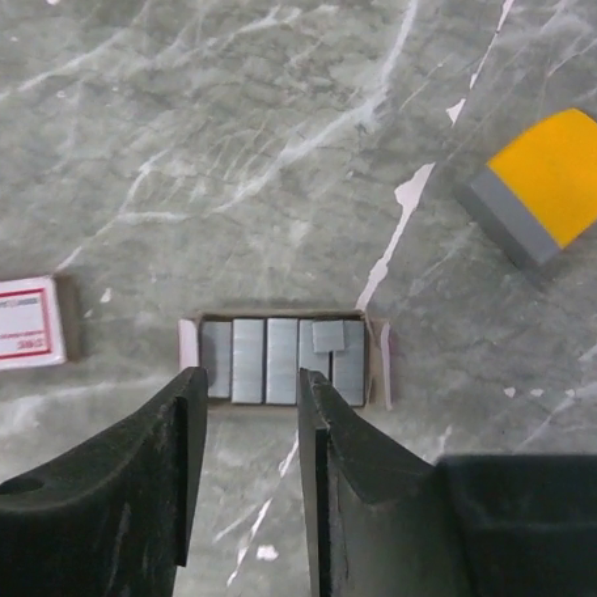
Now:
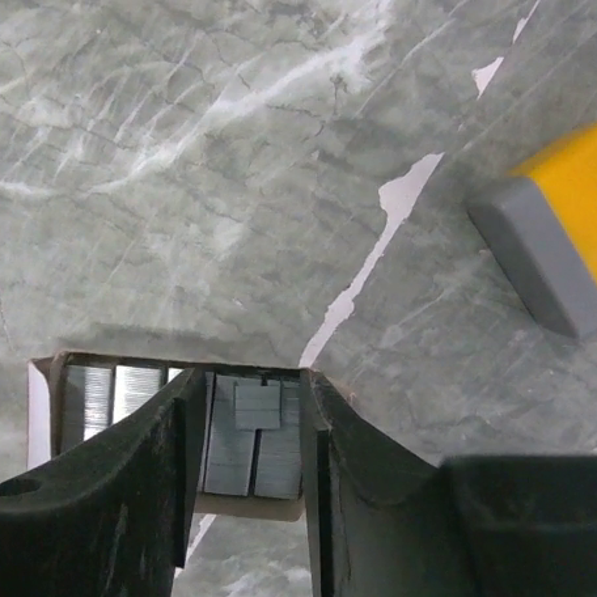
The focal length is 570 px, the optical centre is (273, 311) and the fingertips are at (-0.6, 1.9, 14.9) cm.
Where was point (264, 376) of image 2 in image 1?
[331, 320]
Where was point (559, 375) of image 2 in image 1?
[542, 304]
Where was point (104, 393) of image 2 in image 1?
[227, 339]
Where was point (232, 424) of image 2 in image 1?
[311, 349]
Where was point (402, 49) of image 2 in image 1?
[398, 102]
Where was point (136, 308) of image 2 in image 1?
[243, 284]
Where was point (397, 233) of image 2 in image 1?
[411, 217]
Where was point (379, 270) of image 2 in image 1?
[401, 243]
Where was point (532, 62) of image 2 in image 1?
[484, 99]
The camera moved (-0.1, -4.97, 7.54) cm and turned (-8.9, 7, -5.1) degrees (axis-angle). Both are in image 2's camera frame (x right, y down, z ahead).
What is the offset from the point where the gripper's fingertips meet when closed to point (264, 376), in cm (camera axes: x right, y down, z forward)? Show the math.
Match in image 1: (331, 320)
Lens distortion: small
Without the rotation = (331, 320) rotated by (8.9, -7, 5.1) degrees = (264, 233)
Parallax in y = 233 − 376 = -143 px
Pixels from centre = 233 − 311 = -78 px
Depth = (focal length × move down − pixels from centre × move ahead) / parallax = (570 × (-4.97) − (-78) × 7.54) / (-143) = (-2832.9 − (-588.12)) / (-143) = -2244.78 / (-143) = 15.7 cm
Right of the camera = (x − centre x) × depth / focal length = (264 − 273) × 15.7 / 570 = -0.2 cm
Down from the camera = (y − centre y) × depth / focal length = (376 − 311) × 15.7 / 570 = 1.8 cm
Offset = (right, down, depth) − fingertips = (-0.2, 1.8, 15.7) − (-0.6, 1.9, 14.9) = (0.4, -0.1, 0.8) cm
Would the fingertips close on that exact spot? maybe
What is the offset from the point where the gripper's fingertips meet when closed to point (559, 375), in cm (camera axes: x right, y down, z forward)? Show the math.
Match in image 1: (542, 304)
Lens distortion: small
Without the rotation = (542, 304) rotated by (8.9, -7, 5.1) degrees = (467, 237)
Parallax in y = 237 − 375 = -138 px
Pixels from centre = 237 − 311 = -74 px
Depth = (focal length × move down − pixels from centre × move ahead) / parallax = (570 × (-4.97) − (-74) × 7.54) / (-138) = (-2832.9 − (-557.96)) / (-138) = -2274.94 / (-138) = 16.5 cm
Right of the camera = (x − centre x) × depth / focal length = (559 − 273) × 16.5 / 570 = 8.3 cm
Down from the camera = (y − centre y) × depth / focal length = (375 − 311) × 16.5 / 570 = 1.9 cm
Offset = (right, down, depth) − fingertips = (8.3, 1.9, 16.5) − (-0.6, 1.9, 14.9) = (8.9, 0.0, 1.6) cm
Would the fingertips close on that exact spot? no
